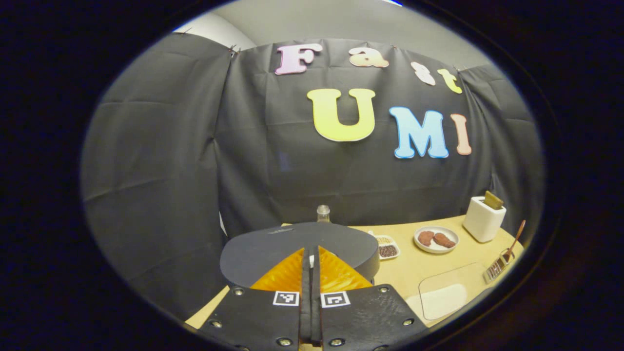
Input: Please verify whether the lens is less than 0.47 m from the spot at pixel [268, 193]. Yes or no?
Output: No
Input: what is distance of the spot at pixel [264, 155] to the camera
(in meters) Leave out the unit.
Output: 0.767
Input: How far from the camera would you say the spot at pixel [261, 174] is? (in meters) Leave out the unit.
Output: 0.775
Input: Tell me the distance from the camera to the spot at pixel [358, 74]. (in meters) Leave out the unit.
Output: 0.692
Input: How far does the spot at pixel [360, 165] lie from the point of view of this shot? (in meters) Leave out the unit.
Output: 0.737
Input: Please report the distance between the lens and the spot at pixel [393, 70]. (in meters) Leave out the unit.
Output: 0.661
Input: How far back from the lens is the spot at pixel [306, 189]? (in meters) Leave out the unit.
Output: 0.773
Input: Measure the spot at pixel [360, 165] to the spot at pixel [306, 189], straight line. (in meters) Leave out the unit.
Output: 0.305
